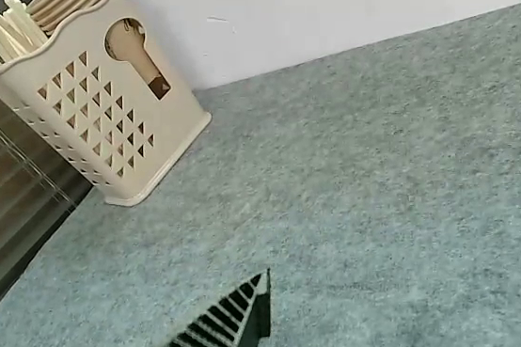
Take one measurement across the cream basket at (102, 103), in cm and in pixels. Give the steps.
Real size ~ 13.6 cm
Opposite edges: (53, 146), (169, 63)
Apparent size = sqrt((169 - 53)**2 + (146 - 63)**2) = 143 px
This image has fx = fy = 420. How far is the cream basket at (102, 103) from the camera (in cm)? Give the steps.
Depth = focal length * real size / apparent size = 420 * 13.6 / 143 = 39.9 cm
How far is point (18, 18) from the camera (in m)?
0.335
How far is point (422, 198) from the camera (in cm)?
25.4
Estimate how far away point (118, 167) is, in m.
0.392
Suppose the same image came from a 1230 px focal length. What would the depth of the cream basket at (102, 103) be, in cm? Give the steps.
Depth = focal length * real size / apparent size = 1230 * 13.6 / 143 = 117.0 cm
